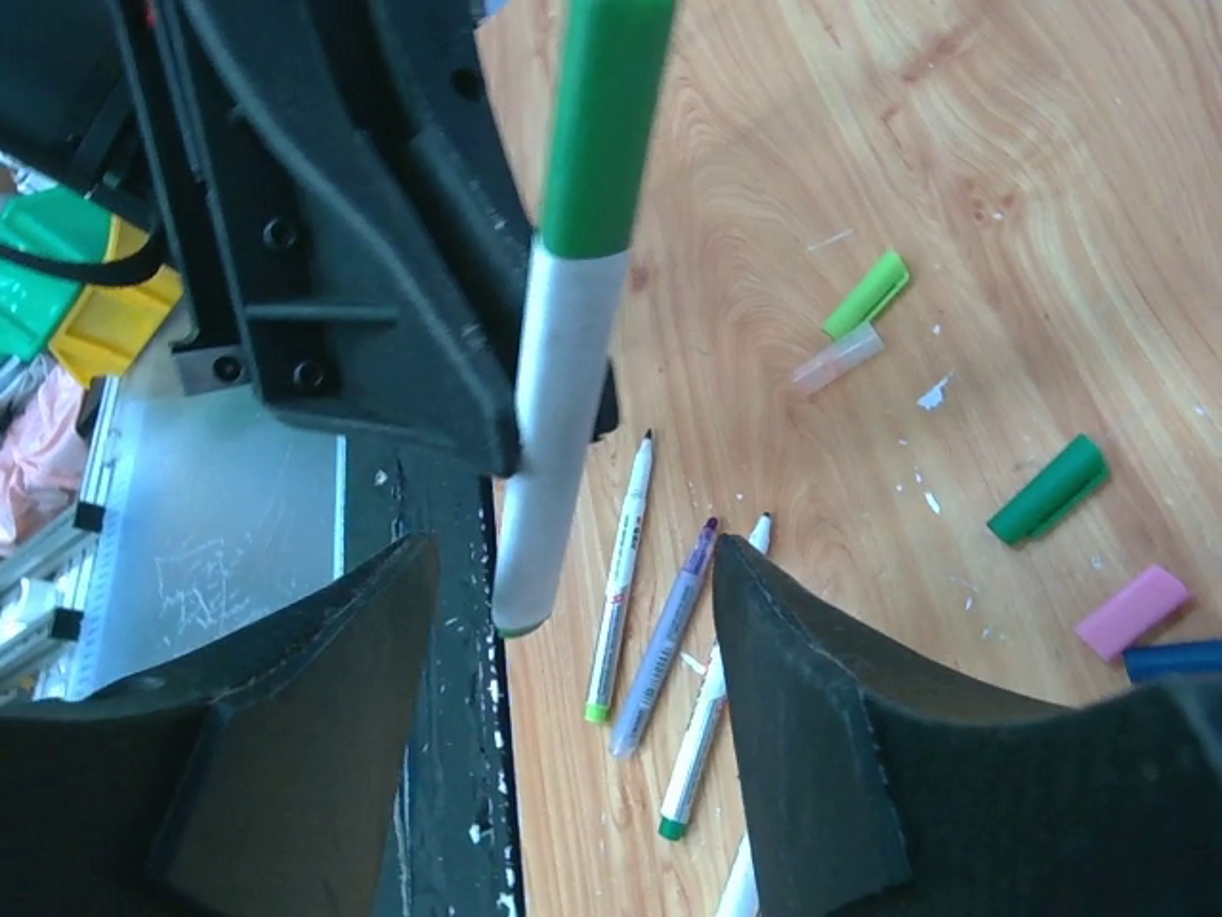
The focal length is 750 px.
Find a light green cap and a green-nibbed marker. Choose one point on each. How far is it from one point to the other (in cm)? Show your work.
Light green cap: pixel (884, 281), depth ~ 30.2 cm
Green-nibbed marker: pixel (617, 39), depth ~ 7.8 cm
Gap across the image ~ 11.6 cm
Depth gap = 30.2 - 7.8 = 22.4 cm
Total distance = sqrt(gap across the image**2 + depth gap**2) = sqrt(11.6**2 + 22.4**2) = 25.2 cm
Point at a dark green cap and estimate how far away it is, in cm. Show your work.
Position in the image: (1075, 472)
Edges: (1005, 541), (1098, 451)
Size in the image = sqrt((1098 - 1005)**2 + (541 - 451)**2) = 129 px
Actual size ~ 4.0 cm
Distance = focal length * actual size / size in the image = 750 * 4.0 / 129 = 23.3 cm
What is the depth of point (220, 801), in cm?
6.4
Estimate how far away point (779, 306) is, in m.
0.34
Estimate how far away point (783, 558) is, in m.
0.30
